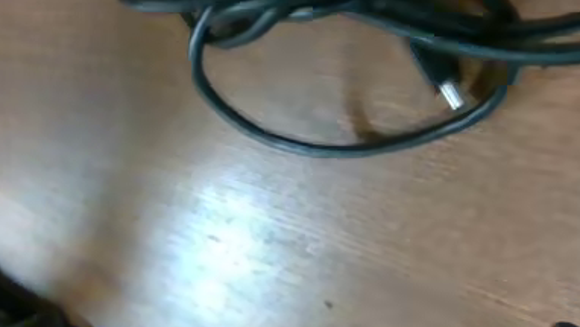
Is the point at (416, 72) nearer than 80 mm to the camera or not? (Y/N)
N
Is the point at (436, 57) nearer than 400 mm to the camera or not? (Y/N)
Y
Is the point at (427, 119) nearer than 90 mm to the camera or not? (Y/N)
N
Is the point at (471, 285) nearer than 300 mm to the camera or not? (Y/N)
Y
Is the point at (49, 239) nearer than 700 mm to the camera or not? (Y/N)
Y
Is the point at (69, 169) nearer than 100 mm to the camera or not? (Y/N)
N
